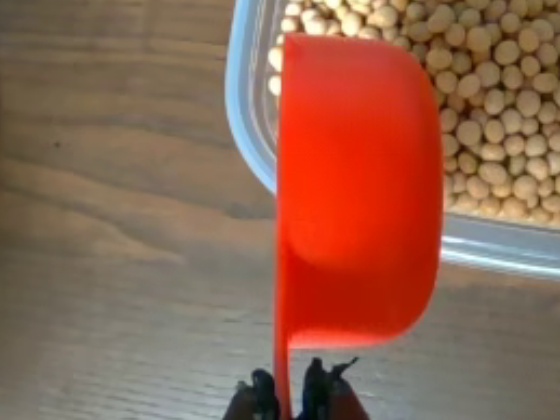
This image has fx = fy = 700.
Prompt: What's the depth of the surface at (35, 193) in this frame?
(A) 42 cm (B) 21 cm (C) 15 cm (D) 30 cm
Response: (D) 30 cm

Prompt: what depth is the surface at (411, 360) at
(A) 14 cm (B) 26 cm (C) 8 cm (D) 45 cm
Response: (B) 26 cm

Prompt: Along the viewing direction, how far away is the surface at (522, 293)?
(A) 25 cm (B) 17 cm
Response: (A) 25 cm

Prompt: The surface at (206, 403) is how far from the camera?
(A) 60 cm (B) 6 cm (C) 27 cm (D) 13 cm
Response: (C) 27 cm

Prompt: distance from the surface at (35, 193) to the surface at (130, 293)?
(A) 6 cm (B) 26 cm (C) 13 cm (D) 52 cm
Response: (A) 6 cm

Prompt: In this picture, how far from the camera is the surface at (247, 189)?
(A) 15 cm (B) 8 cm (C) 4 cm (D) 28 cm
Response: (D) 28 cm

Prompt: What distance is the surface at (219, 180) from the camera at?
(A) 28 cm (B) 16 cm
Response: (A) 28 cm

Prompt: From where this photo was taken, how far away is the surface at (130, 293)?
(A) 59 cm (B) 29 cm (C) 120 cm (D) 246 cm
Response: (B) 29 cm

